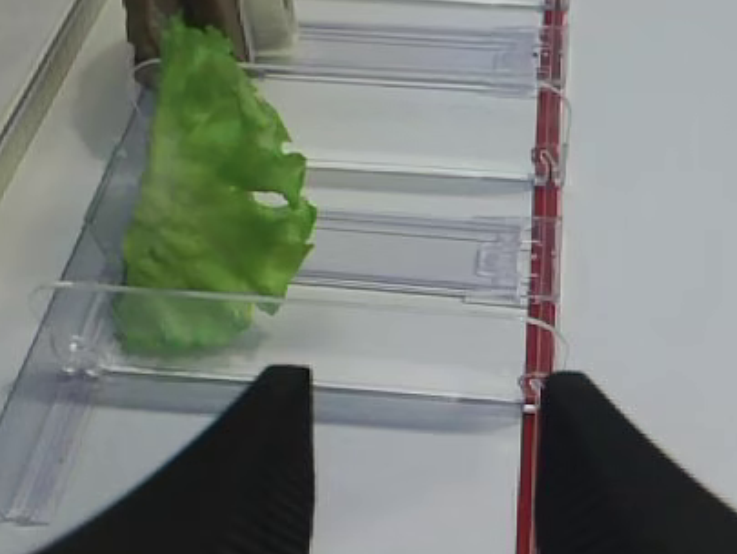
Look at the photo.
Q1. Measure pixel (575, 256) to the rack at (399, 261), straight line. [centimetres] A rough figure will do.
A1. 7 cm

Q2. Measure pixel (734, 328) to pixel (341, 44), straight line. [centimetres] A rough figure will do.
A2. 23 cm

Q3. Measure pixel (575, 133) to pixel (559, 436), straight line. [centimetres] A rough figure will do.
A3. 30 cm

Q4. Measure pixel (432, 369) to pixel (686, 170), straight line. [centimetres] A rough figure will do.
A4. 15 cm

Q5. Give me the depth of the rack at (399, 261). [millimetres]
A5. 354 mm

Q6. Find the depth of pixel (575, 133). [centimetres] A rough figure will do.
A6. 39 cm

